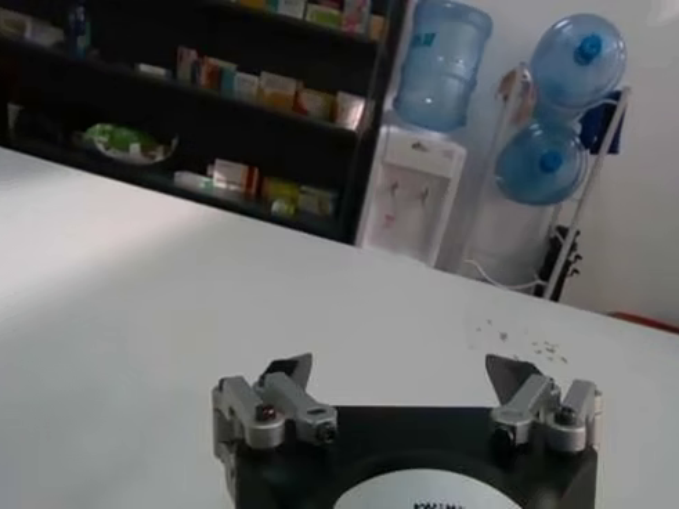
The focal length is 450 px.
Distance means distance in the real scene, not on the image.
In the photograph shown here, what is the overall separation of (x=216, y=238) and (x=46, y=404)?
1.061 ft

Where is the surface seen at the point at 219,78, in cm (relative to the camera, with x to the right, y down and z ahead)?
(-48.3, -71.5, 188.4)

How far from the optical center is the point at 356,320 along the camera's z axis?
480 mm

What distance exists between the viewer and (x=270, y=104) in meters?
1.825

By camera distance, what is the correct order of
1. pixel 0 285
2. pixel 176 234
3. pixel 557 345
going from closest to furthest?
pixel 0 285
pixel 557 345
pixel 176 234

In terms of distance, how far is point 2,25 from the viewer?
2003mm

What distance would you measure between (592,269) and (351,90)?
4.193ft

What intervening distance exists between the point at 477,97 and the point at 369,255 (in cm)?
135.6

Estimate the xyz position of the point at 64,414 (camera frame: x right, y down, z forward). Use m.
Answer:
(-0.174, 0.102, 0.302)

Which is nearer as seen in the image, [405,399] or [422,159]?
[405,399]

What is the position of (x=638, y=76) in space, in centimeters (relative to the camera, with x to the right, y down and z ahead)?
(112.6, -67.0, 160.5)

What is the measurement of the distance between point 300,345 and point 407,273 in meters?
0.248

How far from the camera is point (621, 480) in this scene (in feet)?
1.083

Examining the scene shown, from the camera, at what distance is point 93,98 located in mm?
2071

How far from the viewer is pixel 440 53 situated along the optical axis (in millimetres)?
1437

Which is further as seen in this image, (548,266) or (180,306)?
(548,266)

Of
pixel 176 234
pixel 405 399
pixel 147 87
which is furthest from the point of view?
pixel 147 87

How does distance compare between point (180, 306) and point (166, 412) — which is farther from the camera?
point (180, 306)

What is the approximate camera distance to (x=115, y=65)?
1805 millimetres

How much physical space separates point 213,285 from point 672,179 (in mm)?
1928

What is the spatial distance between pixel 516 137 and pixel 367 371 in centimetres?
134.4

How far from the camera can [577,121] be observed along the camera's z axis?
1.482m

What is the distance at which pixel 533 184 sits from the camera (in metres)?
1.401
